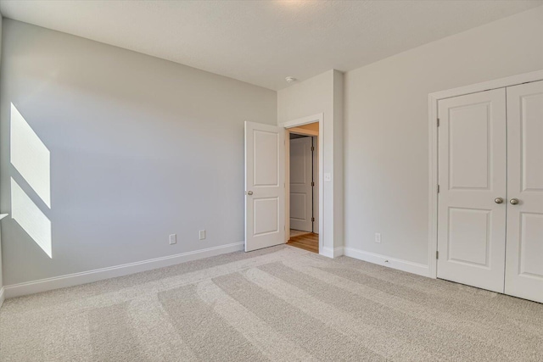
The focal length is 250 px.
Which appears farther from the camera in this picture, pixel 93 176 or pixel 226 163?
pixel 226 163

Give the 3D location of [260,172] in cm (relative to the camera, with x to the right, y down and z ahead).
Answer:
(-17, -14, 415)

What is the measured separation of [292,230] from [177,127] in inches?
137

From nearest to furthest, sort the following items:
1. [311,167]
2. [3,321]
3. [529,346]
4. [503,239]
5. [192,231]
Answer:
[529,346] → [3,321] → [503,239] → [192,231] → [311,167]

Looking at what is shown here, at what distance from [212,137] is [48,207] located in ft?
6.71

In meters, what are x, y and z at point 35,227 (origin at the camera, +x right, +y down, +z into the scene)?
(-2.37, 0.47, 2.54)

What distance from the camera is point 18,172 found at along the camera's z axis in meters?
2.47

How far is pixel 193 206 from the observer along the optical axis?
358 centimetres

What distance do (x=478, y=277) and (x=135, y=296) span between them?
3.45 meters

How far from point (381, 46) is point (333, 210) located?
2.17 meters

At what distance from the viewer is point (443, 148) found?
281 cm

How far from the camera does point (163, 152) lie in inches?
130

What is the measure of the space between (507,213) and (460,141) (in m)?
0.82

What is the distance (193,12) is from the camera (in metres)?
2.35

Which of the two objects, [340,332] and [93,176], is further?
[93,176]

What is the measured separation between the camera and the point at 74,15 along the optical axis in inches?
94.7

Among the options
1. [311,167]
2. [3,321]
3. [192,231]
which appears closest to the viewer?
[3,321]

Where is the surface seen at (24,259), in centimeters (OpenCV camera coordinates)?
(-245, 78, 251)

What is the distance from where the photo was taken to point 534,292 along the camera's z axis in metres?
2.29

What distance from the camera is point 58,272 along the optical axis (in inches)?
105

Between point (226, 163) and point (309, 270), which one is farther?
point (226, 163)

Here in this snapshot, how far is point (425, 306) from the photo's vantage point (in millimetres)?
2238

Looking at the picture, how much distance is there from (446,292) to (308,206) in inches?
128
